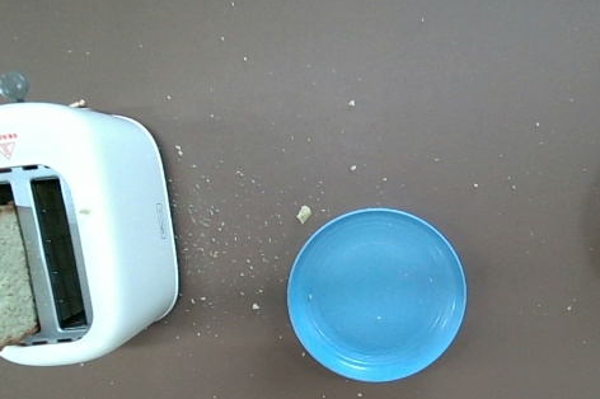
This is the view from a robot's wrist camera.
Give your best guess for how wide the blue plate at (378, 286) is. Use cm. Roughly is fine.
Approx. 20 centimeters.
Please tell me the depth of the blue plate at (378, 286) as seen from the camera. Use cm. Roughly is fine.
Approx. 56 centimeters.
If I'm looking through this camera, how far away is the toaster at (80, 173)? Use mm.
Approx. 392 millimeters.
